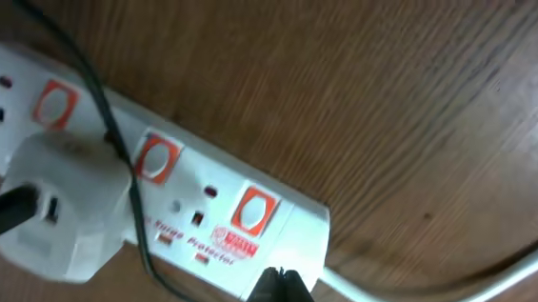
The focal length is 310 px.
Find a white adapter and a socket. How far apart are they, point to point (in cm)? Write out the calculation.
White adapter: at (63, 219), depth ≈ 12.6 cm
Socket: at (183, 194), depth ≈ 15.2 cm
Difference across the image ≈ 4.2 cm
Depth difference = 15.2 - 12.6 = 2.6 cm
Total distance = sqrt(difference across the image^2 + depth difference^2) = sqrt(4.2^2 + 2.6^2) = 4.9 cm
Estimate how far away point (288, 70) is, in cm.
15.1
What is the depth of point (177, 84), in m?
0.16
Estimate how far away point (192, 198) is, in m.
0.15
